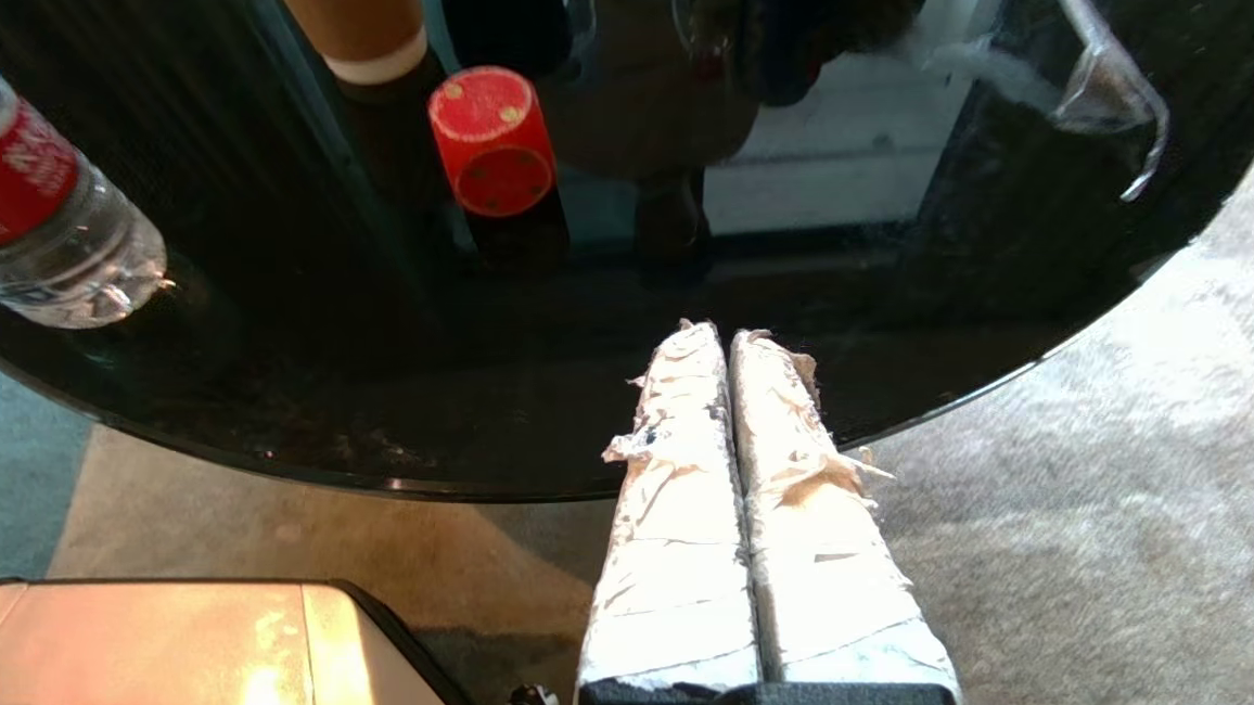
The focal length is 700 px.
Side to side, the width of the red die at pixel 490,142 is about 4.7cm.
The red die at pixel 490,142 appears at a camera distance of 29.2cm.
